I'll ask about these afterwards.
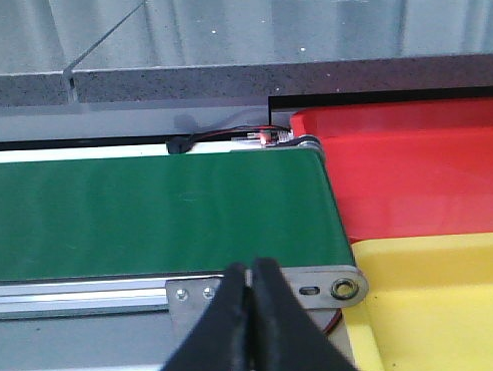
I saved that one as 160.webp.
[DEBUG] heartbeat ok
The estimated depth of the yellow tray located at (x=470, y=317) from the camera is 33.5 cm.
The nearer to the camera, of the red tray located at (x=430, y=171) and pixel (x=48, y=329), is pixel (x=48, y=329).
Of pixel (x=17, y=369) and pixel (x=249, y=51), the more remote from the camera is pixel (x=249, y=51).
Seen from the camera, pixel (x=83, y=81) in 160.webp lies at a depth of 54.5 cm.
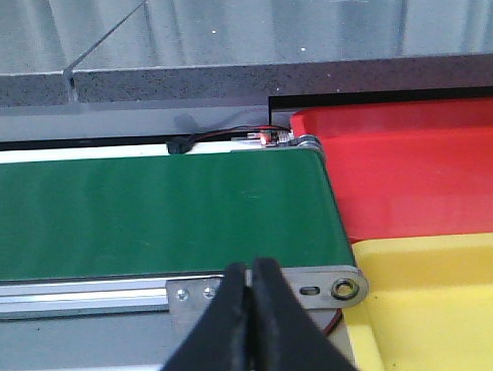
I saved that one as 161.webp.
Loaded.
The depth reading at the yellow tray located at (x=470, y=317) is 33.5 cm.
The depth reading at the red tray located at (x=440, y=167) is 51.7 cm.
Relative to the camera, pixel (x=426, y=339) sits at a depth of 32.1 cm.
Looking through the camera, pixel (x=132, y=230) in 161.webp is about 32.4 cm away.
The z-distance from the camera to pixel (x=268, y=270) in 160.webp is 10.6 cm.
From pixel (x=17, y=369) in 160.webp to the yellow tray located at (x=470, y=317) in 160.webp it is 29.7 cm.
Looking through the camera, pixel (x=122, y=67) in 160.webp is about 54.6 cm away.
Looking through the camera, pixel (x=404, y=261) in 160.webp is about 35.5 cm away.
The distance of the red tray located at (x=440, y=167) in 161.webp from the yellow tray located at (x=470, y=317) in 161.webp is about 21.8 cm.
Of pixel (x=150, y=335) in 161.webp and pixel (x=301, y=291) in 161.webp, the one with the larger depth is pixel (x=150, y=335) in 161.webp.
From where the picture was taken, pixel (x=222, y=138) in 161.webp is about 60.1 cm away.
